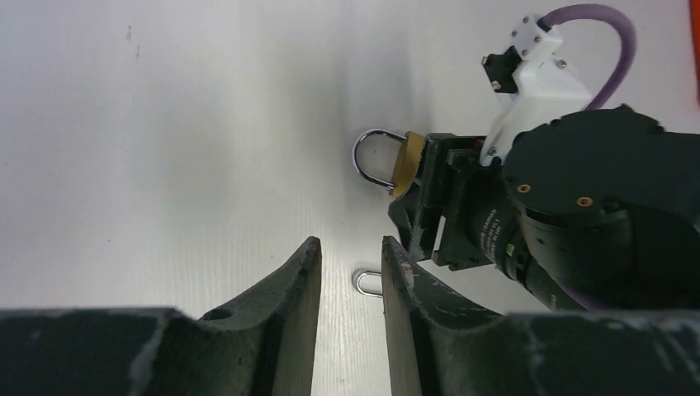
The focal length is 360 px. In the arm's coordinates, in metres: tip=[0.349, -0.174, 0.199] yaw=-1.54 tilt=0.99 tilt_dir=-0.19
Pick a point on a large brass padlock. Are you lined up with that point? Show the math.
Large brass padlock: at (412, 140)
Going straight down, the gripper lands at: (288, 233)
Gap right in the image: about 0.117 m
Gap up in the image: about 0.089 m
Image right, in the arm's axes = (cos(yaw), sin(yaw)) = (cos(-1.54), sin(-1.54)) = (0.031, -1.000)
Image up, in the arm's axes = (-sin(yaw), cos(yaw)) = (1.000, 0.031)
Move = gap right * image right + gap up * image up = 0.117 * (0.031, -1.000) + 0.089 * (1.000, 0.031) = (0.093, -0.114) m
Goal = tip + move = (0.349, -0.174) + (0.093, -0.114) = (0.442, -0.288) m
Distance to move = sqrt(0.093^2 + (-0.114)^2) = 0.147 m
Lined up (within 0.02 m)? 0.147 >= 0.02, so no
